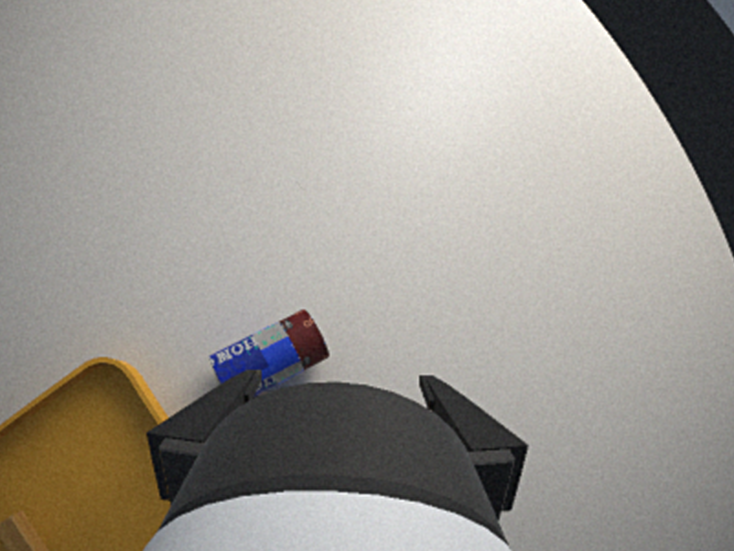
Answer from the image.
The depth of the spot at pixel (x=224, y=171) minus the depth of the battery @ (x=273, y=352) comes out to 4 cm.
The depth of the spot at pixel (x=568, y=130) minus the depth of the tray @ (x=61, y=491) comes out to 14 cm.
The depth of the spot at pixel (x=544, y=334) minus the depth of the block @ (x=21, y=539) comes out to 11 cm.
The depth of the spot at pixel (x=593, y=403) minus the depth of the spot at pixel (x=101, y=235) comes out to 4 cm.
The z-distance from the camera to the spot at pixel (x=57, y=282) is 19 cm.
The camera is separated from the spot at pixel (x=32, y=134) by 20 cm.
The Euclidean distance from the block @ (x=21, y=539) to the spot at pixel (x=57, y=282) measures 14 cm.
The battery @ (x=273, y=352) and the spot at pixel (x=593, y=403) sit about 20 cm from each other.
